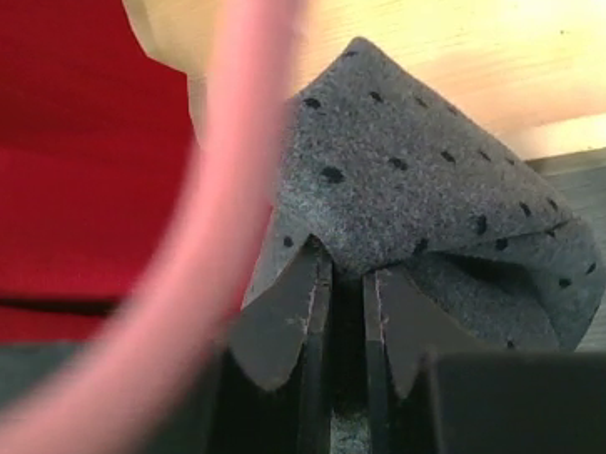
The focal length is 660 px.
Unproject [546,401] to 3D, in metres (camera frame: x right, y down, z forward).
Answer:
(0.012, 0.009, 0.033)

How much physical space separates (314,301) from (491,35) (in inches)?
11.54

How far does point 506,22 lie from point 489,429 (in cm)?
35.3

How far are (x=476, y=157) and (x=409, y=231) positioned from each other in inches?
1.35

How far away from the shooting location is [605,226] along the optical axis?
320 millimetres

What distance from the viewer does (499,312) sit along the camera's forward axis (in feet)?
0.503

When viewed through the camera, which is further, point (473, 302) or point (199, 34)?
point (199, 34)

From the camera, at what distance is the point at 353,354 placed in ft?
0.401

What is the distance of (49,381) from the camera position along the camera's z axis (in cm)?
3.6

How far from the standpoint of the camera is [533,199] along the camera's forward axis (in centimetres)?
15.5

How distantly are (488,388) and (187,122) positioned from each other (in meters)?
0.410

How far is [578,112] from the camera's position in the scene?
0.326 m

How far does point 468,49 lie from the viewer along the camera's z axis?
359 millimetres

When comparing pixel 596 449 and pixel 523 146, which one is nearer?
pixel 596 449

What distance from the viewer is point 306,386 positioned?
0.269ft

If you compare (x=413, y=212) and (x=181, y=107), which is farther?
(x=181, y=107)

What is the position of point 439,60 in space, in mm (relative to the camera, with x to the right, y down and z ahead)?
(79, -96, 367)
